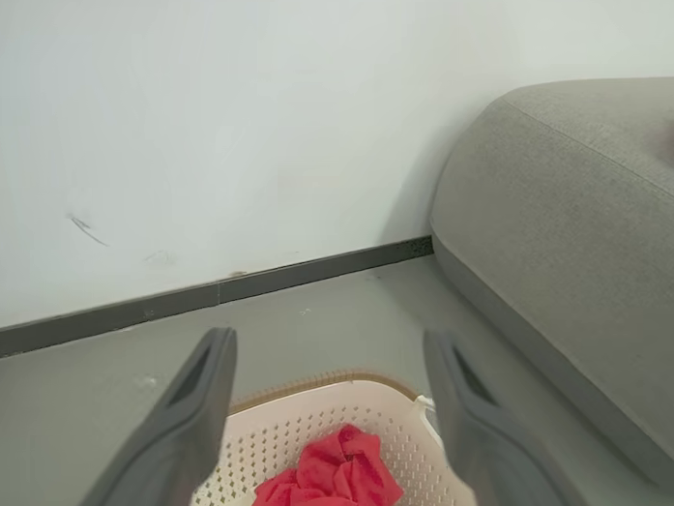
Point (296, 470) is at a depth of 49.0 cm.
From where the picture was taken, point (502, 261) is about 64.6 cm away.
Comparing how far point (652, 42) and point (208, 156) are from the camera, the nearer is point (208, 156).
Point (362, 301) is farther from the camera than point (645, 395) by 28.6 cm.
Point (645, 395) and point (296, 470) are 38.1 cm apart.
